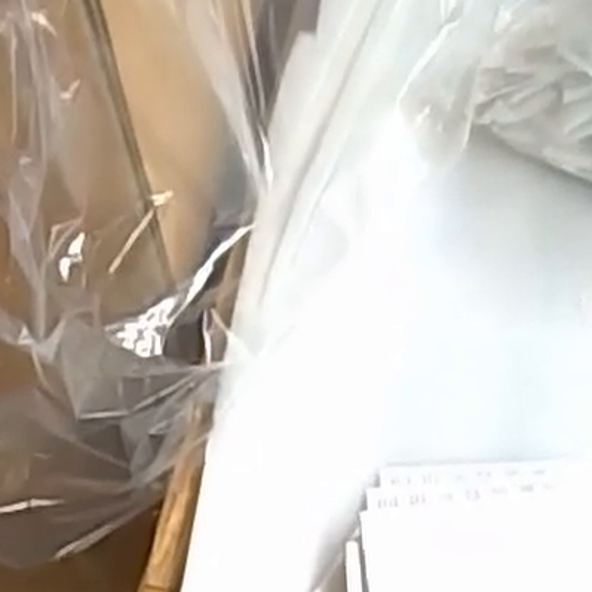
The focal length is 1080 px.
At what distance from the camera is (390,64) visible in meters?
0.48

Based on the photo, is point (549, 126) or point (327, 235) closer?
point (327, 235)

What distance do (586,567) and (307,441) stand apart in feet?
0.40

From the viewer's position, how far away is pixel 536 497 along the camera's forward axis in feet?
1.41

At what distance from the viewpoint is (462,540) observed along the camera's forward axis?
1.360 feet

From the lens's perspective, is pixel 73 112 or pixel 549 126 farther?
pixel 549 126

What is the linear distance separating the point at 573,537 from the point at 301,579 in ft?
0.35

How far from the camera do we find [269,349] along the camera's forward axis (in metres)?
0.46

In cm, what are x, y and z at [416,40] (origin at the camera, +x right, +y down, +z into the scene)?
(5.4, -11.4, 48.9)

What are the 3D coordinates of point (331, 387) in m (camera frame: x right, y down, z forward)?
(0.015, 0.039, 0.451)

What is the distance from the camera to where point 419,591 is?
1.298 ft

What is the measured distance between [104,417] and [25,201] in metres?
0.09

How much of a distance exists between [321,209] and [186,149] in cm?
6.3

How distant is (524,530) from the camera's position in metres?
0.42

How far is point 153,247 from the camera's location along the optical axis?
1.548ft

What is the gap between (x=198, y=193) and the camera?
47.4 cm

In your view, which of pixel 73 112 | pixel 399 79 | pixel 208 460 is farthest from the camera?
pixel 399 79

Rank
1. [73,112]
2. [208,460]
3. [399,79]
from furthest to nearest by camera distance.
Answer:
[399,79] > [208,460] > [73,112]

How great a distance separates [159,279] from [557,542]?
0.663 ft

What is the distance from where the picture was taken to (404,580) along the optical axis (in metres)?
0.40

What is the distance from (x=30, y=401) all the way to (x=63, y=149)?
97mm

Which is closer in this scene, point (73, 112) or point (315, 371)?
point (73, 112)

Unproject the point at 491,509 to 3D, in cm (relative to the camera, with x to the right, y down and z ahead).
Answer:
(7.8, 8.5, 42.4)
